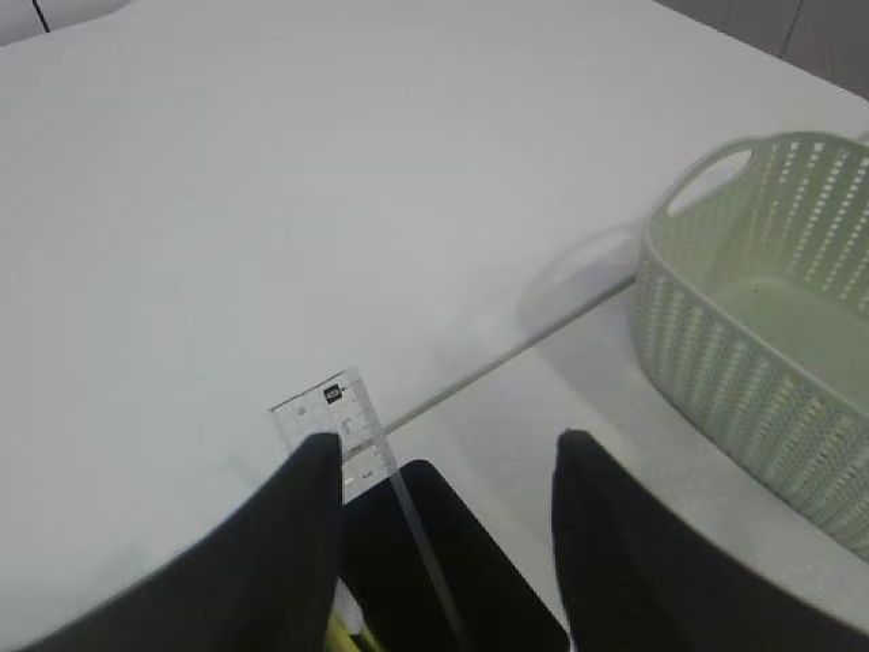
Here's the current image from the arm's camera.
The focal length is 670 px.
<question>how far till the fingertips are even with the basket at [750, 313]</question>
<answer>about 26.3 cm</answer>
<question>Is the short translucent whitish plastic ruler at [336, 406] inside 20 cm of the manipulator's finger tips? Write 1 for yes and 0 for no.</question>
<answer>1</answer>
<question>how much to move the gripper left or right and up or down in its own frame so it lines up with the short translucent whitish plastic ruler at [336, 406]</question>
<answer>left by 3.3 cm; down by 3.0 cm</answer>
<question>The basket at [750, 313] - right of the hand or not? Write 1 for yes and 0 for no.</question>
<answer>1</answer>
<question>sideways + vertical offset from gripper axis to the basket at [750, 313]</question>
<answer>right by 17.9 cm; down by 7.3 cm</answer>
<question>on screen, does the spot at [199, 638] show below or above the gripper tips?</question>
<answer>below</answer>
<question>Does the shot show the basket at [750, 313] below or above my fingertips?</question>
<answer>above</answer>
